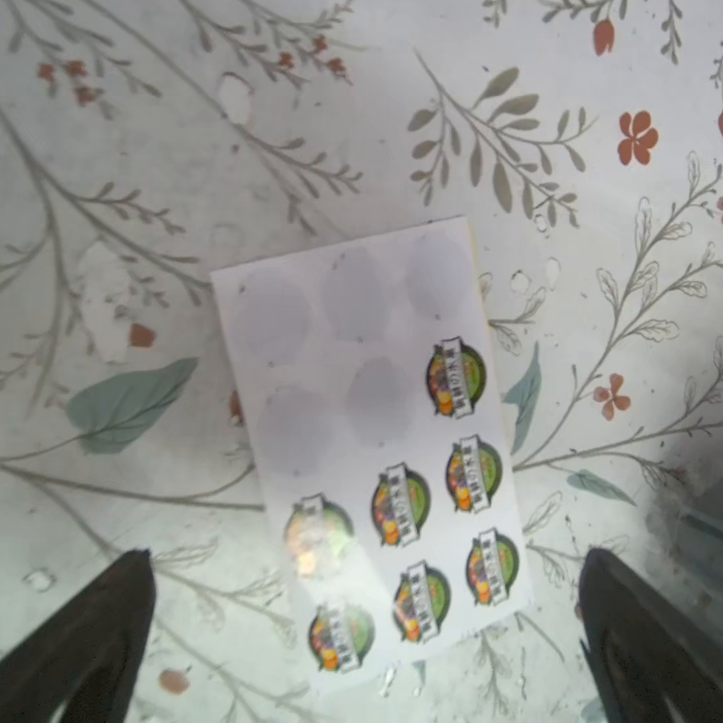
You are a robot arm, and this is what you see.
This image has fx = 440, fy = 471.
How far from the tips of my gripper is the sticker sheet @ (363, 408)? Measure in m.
0.041 m.
